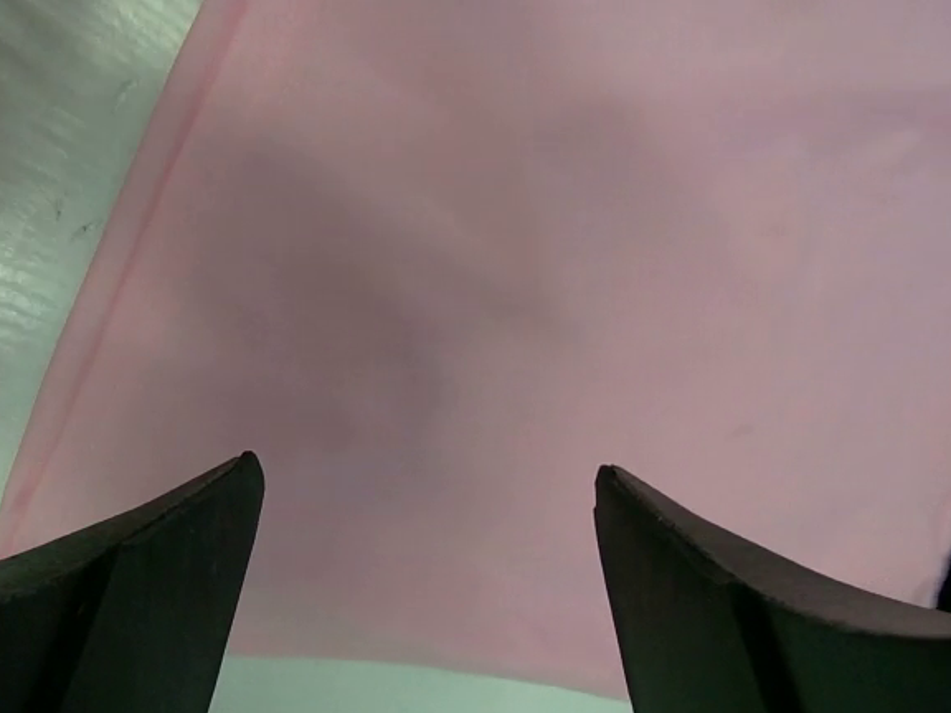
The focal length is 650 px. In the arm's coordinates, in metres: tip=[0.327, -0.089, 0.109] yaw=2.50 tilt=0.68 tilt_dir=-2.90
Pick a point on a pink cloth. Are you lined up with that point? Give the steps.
Pink cloth: pixel (448, 256)
Going straight down, the gripper lands at: (311, 358)
Error right in the picture: about 0.052 m
Error up in the picture: about 0.034 m
Picture right, in the arm's axes = (cos(yaw), sin(yaw)) = (cos(2.50), sin(2.50)) = (-0.801, 0.598)
Picture up, in the arm's axes = (-sin(yaw), cos(yaw)) = (-0.598, -0.801)
Move = error right * picture right + error up * picture up = 0.052 * (-0.801, 0.598) + 0.034 * (-0.598, -0.801) = (-0.062, 0.004) m
New position = tip + move = (0.327, -0.089) + (-0.062, 0.004) = (0.265, -0.085) m
Distance to move = sqrt((-0.062)^2 + 0.004^2) = 0.062 m
Lined up (within 0.02 m)? 0.062 >= 0.02, so no
